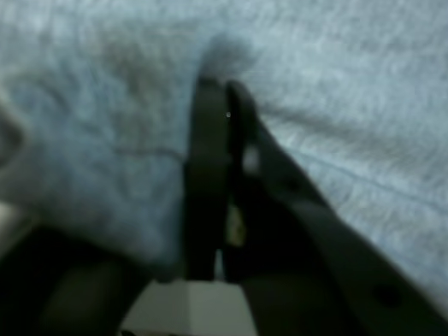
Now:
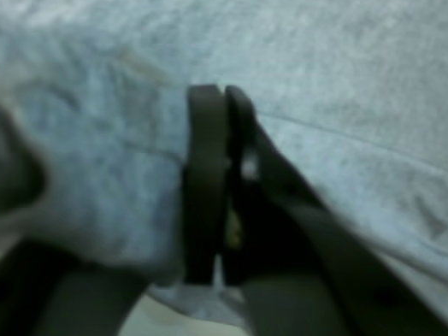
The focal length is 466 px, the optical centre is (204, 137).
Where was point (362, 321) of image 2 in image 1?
on the gripper
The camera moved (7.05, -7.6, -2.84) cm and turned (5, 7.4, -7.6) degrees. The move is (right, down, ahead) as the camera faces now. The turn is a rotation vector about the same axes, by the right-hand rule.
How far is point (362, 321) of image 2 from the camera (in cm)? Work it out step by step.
In image 1: it moves with the camera, so can't triangulate
Depth by eye ≈ 6.2 cm
